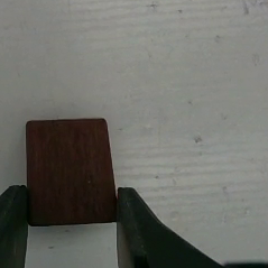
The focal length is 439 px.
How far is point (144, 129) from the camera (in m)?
0.167
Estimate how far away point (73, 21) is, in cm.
15.4
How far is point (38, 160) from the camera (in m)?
0.149
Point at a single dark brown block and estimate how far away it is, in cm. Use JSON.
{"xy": [71, 169], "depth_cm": 14.9}
